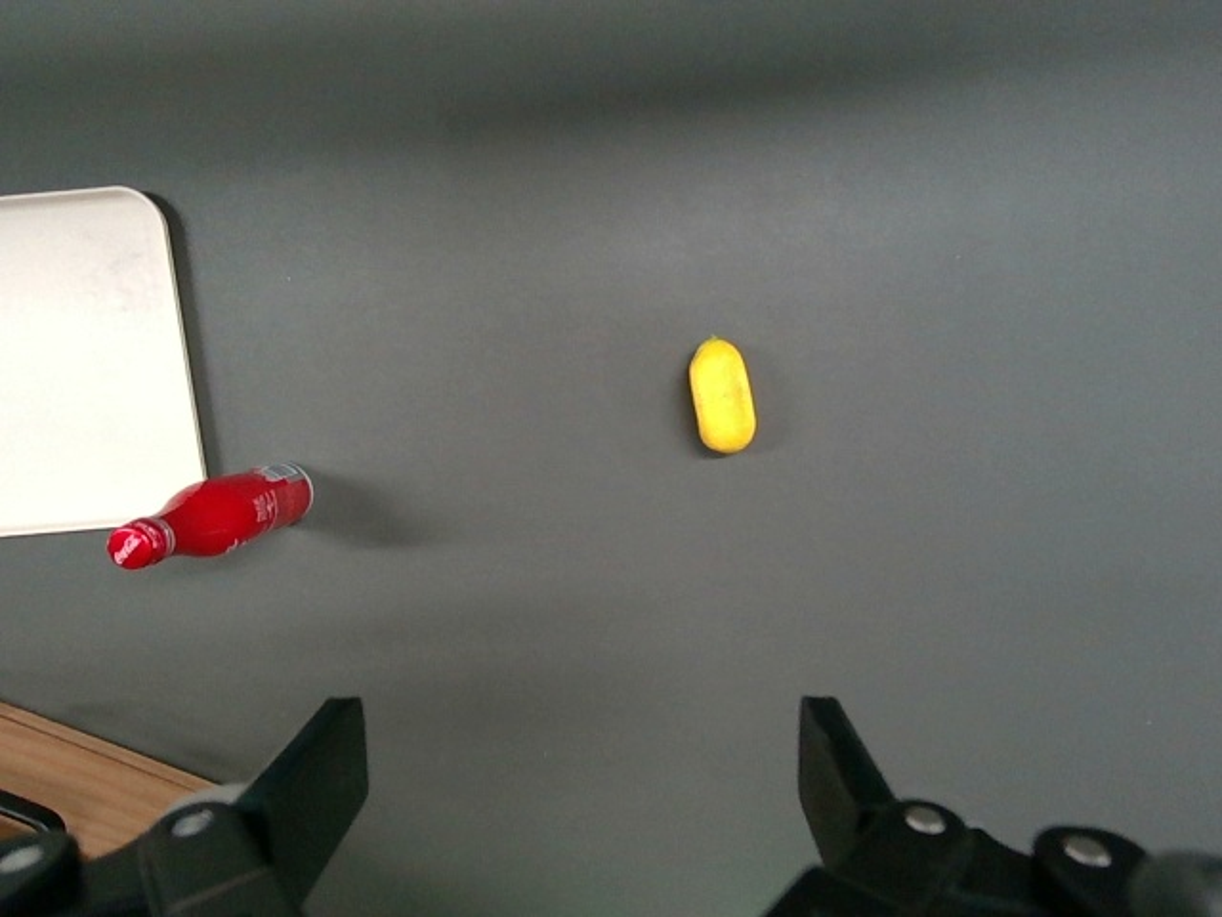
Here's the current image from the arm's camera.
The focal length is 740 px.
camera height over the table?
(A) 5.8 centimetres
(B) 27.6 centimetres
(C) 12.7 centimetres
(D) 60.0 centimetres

D

